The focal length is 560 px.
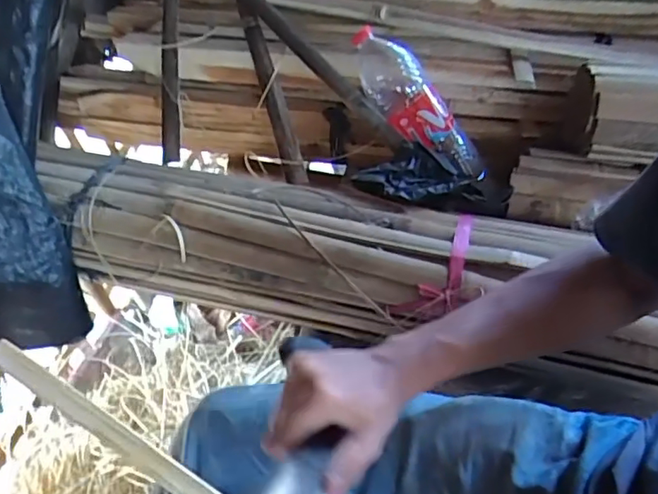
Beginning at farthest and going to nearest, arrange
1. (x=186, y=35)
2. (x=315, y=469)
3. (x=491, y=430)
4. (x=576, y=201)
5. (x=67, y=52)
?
(x=67, y=52), (x=186, y=35), (x=576, y=201), (x=491, y=430), (x=315, y=469)

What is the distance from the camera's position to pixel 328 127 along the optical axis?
94.1 cm

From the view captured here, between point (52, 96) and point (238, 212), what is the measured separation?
511mm

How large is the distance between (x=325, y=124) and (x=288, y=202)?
0.802 feet

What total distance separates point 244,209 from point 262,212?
0.024 m

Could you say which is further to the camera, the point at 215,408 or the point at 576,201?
the point at 576,201

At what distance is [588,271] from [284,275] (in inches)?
14.12

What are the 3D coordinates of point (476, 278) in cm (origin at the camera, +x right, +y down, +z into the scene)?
(16.9, 3.6, 64.9)

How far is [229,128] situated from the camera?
97.9 centimetres

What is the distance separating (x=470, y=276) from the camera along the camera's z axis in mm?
650

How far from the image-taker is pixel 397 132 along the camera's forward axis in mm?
838

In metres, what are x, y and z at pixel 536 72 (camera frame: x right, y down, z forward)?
(0.303, -0.254, 0.822)

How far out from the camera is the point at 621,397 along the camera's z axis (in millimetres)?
653

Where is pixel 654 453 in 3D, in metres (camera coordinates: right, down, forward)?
(0.255, 0.162, 0.442)

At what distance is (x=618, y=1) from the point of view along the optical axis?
88.0cm

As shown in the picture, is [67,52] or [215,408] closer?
[215,408]

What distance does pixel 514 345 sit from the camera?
1.589ft

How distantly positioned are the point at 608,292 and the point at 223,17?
2.821 feet

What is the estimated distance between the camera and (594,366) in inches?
24.31

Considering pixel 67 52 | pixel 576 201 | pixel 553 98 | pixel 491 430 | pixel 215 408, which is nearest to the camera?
pixel 491 430

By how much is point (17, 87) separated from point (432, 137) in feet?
1.796

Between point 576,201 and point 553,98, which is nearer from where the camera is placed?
point 576,201

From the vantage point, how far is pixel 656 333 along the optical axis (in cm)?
59.5
